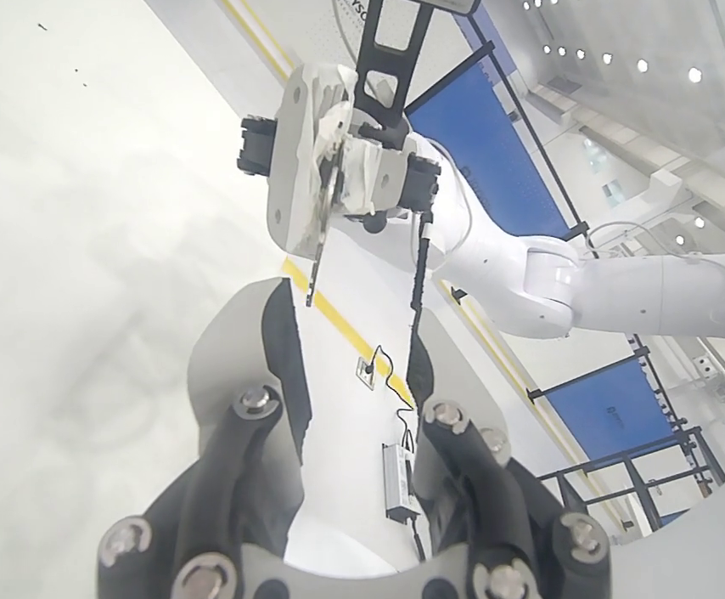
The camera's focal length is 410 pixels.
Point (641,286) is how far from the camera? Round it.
43 centimeters
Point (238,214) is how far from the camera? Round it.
50 centimeters
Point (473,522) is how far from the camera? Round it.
7 centimeters
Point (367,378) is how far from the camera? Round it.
179 centimeters
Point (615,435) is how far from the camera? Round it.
409 centimeters
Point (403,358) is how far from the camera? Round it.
220 centimeters
